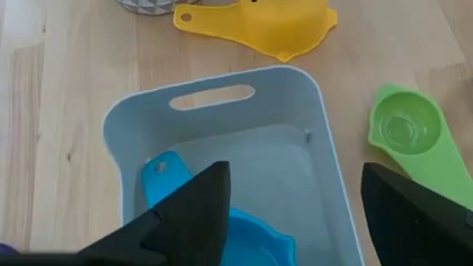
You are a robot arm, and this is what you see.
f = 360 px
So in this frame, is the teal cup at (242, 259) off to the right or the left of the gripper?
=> left
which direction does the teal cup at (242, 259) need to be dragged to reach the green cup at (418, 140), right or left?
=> right
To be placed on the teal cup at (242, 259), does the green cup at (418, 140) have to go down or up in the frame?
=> down
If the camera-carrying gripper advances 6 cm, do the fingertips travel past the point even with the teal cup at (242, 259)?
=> no
